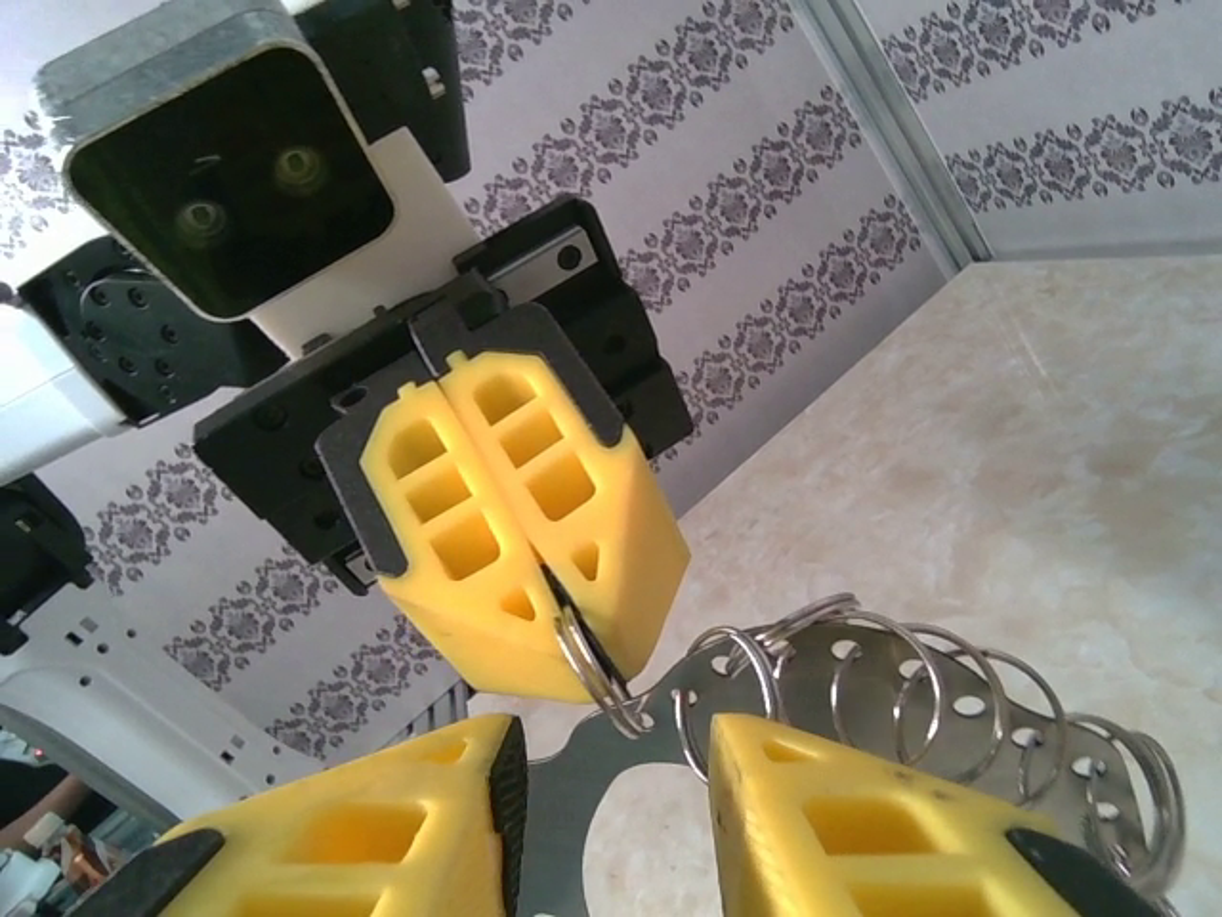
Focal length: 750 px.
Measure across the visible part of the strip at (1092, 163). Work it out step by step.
Actual size: about 6.4 cm
Edge pixels: (1083, 124), (1100, 195)
Size in pixels = sqrt((1100 - 1083)^2 + (195 - 124)^2) = 73 px
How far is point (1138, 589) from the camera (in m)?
0.384
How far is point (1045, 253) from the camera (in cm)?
74.8
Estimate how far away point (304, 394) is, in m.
0.159
